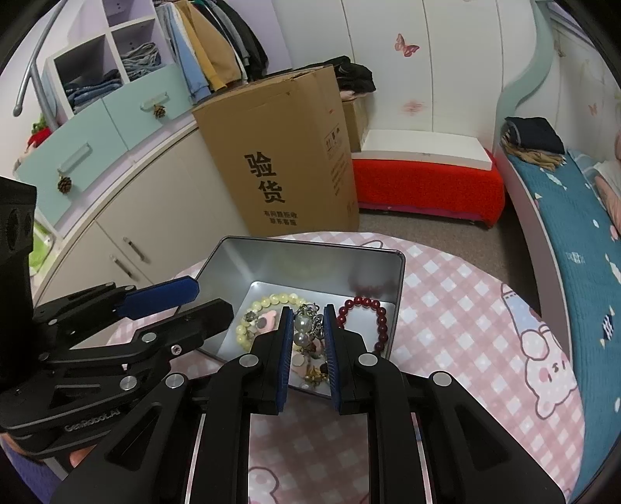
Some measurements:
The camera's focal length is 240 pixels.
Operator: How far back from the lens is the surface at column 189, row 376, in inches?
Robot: 7.4
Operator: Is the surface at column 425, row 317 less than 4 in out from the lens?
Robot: No
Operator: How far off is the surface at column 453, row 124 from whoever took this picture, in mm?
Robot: 983
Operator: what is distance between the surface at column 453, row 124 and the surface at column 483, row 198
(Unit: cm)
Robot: 45.8
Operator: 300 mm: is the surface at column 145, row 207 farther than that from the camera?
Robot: Yes
